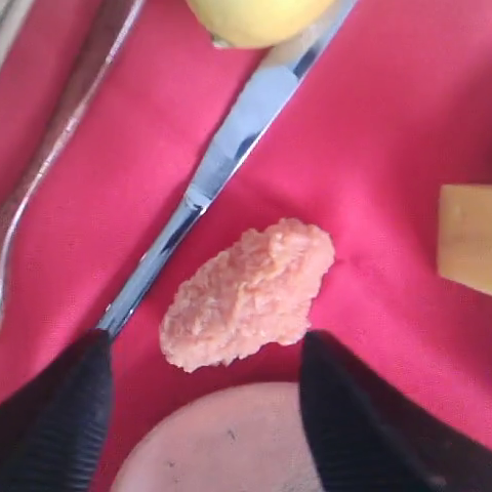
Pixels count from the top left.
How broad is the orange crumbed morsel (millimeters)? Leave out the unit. 38
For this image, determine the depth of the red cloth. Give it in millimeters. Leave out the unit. 180
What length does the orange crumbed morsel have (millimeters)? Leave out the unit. 65
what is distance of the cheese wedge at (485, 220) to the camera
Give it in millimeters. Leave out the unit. 158
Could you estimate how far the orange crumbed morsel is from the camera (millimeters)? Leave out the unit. 175
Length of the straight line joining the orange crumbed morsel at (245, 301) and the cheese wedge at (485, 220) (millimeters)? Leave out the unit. 80
